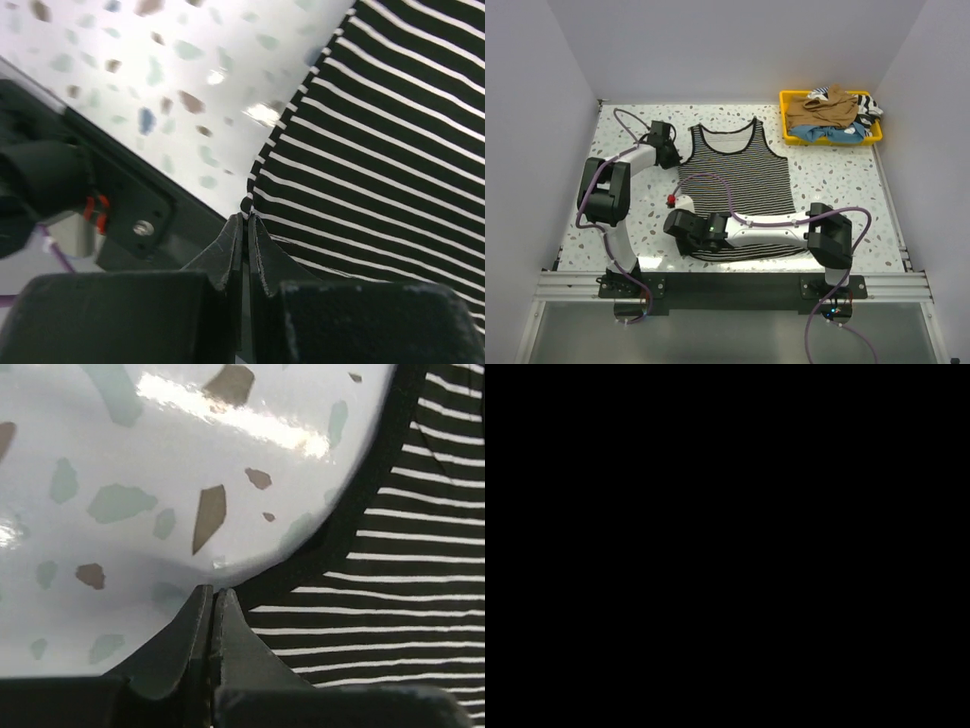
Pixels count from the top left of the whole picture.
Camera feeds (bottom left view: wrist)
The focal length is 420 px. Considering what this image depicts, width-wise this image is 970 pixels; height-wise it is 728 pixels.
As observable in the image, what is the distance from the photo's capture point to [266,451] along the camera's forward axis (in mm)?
148

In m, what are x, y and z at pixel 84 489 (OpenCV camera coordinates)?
(-0.051, -0.018, 0.133)

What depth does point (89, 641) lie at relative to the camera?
151mm

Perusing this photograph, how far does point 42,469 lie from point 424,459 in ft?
0.472

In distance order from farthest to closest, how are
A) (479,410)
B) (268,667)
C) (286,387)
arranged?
(479,410) → (286,387) → (268,667)

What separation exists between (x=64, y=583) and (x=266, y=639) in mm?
81

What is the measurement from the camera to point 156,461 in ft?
0.449

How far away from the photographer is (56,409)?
0.122 m

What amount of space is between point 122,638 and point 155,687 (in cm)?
9.3

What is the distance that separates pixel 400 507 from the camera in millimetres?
173

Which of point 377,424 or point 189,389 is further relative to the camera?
point 377,424

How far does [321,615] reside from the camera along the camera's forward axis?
177mm

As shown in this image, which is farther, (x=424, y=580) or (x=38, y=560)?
(x=424, y=580)

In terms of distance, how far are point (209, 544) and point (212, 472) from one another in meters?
0.027

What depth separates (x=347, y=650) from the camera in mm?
188

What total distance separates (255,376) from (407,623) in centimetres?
13.3

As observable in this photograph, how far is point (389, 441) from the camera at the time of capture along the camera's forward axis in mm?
161

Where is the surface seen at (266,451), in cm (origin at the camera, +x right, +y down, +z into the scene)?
(0.9, -3.4, 14.8)

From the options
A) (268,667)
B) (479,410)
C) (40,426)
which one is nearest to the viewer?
(268,667)

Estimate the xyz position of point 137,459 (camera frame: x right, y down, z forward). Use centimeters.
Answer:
(-3.5, -2.9, 13.5)

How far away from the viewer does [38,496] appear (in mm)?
129

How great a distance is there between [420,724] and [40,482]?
0.127 metres

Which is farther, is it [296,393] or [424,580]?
[424,580]
